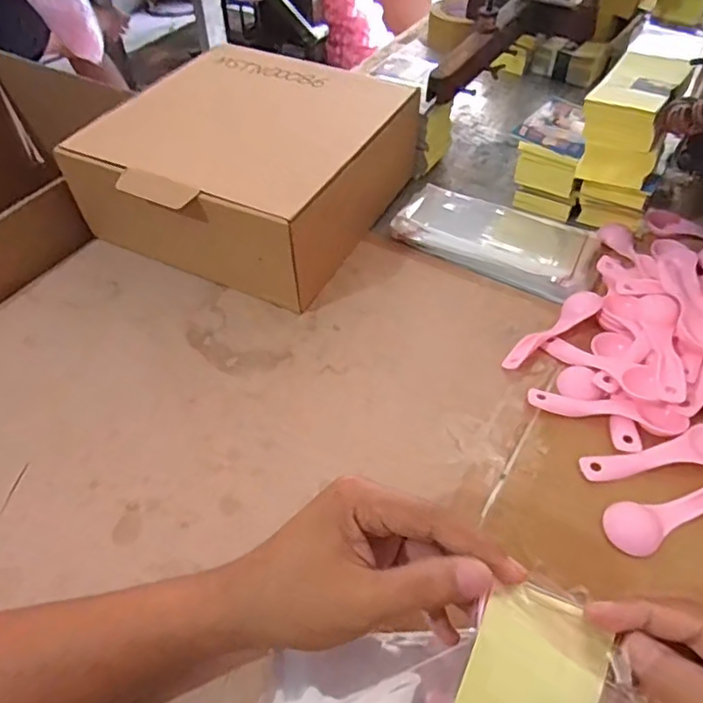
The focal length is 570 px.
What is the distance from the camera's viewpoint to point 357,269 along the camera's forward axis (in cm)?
55.8

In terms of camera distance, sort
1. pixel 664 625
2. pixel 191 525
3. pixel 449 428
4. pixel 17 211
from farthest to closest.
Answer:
1. pixel 17 211
2. pixel 449 428
3. pixel 191 525
4. pixel 664 625

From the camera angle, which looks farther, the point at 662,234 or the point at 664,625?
the point at 662,234

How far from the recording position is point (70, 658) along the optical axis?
0.950 feet

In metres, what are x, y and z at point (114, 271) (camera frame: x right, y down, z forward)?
(-0.235, -0.079, 0.566)

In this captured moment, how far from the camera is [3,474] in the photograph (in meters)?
0.42

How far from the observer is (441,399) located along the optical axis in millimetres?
457

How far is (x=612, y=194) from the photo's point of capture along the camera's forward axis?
55.7 centimetres

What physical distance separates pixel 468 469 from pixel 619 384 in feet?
0.45

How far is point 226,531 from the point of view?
390 mm

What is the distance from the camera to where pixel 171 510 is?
40.0 cm

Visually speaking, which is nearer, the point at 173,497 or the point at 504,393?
the point at 173,497

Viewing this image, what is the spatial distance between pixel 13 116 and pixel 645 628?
1008mm

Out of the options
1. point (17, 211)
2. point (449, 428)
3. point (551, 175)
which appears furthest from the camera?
point (551, 175)

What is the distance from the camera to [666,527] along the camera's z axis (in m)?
0.38

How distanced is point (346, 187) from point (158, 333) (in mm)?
212

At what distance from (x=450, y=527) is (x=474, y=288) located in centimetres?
31.5

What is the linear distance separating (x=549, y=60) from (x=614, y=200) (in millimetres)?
393

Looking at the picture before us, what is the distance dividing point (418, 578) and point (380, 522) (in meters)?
0.03

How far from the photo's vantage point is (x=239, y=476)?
1.363ft

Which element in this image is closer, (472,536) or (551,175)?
(472,536)

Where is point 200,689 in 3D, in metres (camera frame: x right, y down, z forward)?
(-0.087, 0.196, 0.331)

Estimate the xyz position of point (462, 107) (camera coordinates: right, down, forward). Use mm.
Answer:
(151, -333, 781)
